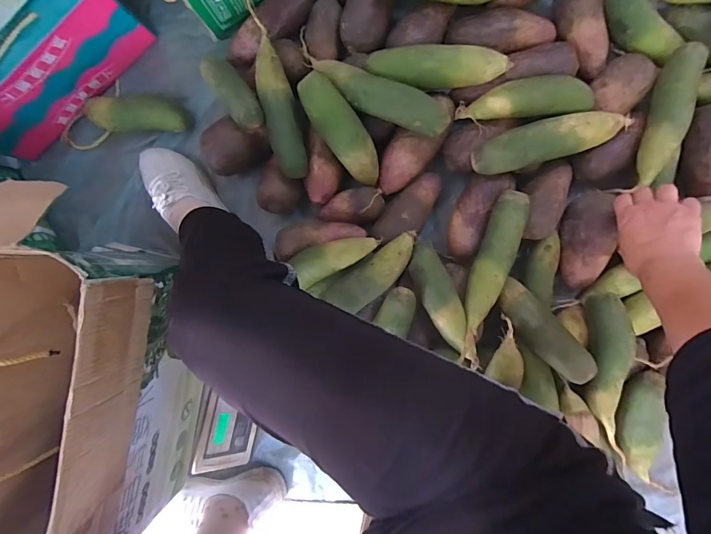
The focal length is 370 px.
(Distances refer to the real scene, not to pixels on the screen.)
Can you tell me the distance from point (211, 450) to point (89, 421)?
1.110 feet

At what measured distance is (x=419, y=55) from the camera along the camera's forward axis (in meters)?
0.53

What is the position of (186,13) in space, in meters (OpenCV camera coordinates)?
(-0.306, -0.460, 0.677)

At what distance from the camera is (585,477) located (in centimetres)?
31.3

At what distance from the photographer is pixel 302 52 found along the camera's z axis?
602 millimetres

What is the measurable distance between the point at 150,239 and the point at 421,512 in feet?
2.20

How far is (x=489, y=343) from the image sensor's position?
58.8 cm

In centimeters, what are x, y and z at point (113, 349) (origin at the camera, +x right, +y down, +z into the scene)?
(-22.7, 7.7, 35.1)

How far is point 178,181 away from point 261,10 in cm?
31.2

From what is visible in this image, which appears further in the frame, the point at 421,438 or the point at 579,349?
the point at 579,349

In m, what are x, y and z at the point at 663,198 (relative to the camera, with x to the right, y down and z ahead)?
(0.372, -0.082, 0.451)

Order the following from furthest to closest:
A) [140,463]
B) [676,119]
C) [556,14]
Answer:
[556,14]
[676,119]
[140,463]

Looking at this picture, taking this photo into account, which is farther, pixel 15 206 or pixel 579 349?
pixel 579 349

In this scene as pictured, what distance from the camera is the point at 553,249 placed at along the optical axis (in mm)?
583

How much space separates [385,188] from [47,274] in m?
0.46

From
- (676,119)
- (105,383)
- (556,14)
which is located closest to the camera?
(105,383)

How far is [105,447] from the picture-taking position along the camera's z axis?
1.215 feet

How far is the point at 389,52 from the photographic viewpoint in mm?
539

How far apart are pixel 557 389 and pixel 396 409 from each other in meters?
0.36

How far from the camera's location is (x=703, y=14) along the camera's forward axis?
0.54 metres

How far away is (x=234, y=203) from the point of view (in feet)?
2.21

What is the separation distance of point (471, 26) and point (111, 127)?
2.039ft

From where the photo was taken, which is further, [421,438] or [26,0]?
[26,0]
